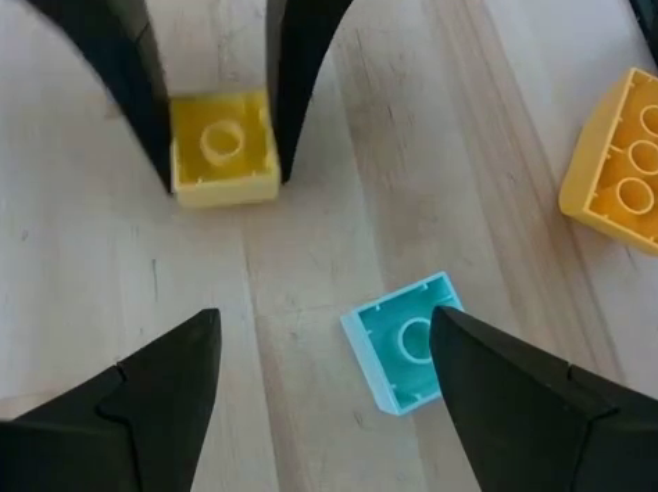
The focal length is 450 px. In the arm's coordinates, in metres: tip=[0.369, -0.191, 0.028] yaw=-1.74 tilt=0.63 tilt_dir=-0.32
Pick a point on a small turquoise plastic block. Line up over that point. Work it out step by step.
Small turquoise plastic block: at (387, 324)
Spot straight below the gripper: (306, 338)
Offset right in the image ≈ 0.021 m
Offset up in the image ≈ 0.003 m
Image right, in the arm's axes = (cos(yaw), sin(yaw)) = (cos(-1.74), sin(-1.74)) = (-0.168, -0.986)
Image up, in the arm's axes = (-sin(yaw), cos(yaw)) = (0.986, -0.168)
Move = offset right × image right + offset up × image up = 0.021 × (-0.168, -0.986) + 0.003 × (0.986, -0.168) = (-0.001, -0.021) m
Target = tip + move = (0.369, -0.191) + (-0.001, -0.021) = (0.368, -0.212) m
Distance to move = √((-0.001)² + (-0.021)²) = 0.021 m
Lined up to begin with (within 0.02 m)? 0.021 ≥ 0.02, so no
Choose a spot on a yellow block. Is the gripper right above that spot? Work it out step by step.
Yellow block: at (637, 151)
Spot straight below the gripper: (306, 338)
Offset right in the image ≈ 0.116 m
Offset up in the image ≈ 0.063 m
Image right, in the arm's axes = (cos(yaw), sin(yaw)) = (cos(-1.74), sin(-1.74)) = (-0.168, -0.986)
Image up, in the arm's axes = (-sin(yaw), cos(yaw)) = (0.986, -0.168)
Move = offset right × image right + offset up × image up = 0.116 × (-0.168, -0.986) + 0.063 × (0.986, -0.168) = (0.043, -0.125) m
Target = tip + move = (0.369, -0.191) + (0.043, -0.125) = (0.412, -0.316) m
Distance to move = √(0.043² + (-0.125)²) = 0.132 m
Lined up (within 0.02 m)? 0.132 ≥ 0.02, so no
